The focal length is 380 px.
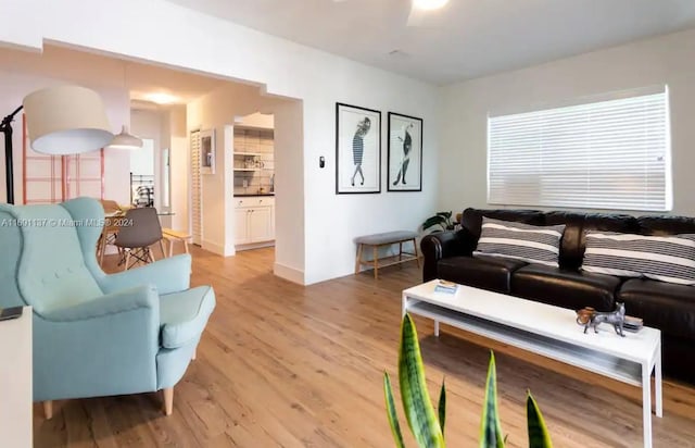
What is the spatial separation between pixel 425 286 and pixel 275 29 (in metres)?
2.70

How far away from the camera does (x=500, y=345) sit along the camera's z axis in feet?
8.73

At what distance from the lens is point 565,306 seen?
258 cm

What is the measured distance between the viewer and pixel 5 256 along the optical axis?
1.71 m

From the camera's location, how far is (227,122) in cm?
563

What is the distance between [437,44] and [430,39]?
0.15m

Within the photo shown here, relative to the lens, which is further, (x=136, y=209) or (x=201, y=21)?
(x=136, y=209)

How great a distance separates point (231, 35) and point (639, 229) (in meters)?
3.76

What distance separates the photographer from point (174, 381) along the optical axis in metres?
1.85

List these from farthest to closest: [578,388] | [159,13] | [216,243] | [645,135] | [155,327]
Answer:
[216,243] > [645,135] > [159,13] > [578,388] > [155,327]

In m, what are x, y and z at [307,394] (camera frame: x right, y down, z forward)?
(-0.22, 0.92, 2.06)

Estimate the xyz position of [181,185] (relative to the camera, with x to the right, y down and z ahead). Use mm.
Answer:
(-3316, -772, 7598)

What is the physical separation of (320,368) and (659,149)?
384 centimetres

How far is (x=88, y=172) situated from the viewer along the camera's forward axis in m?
5.59

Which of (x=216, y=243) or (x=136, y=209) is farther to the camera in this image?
(x=216, y=243)

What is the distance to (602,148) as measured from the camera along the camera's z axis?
406cm

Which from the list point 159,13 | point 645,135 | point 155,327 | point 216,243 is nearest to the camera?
point 155,327

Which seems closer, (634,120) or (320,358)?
(320,358)

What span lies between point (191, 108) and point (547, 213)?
5.90 meters

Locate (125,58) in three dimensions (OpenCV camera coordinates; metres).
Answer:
(-1.67, -1.24, 2.85)

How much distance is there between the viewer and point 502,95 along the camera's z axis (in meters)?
4.85

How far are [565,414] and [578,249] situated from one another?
1675mm

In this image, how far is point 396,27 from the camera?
11.4 ft
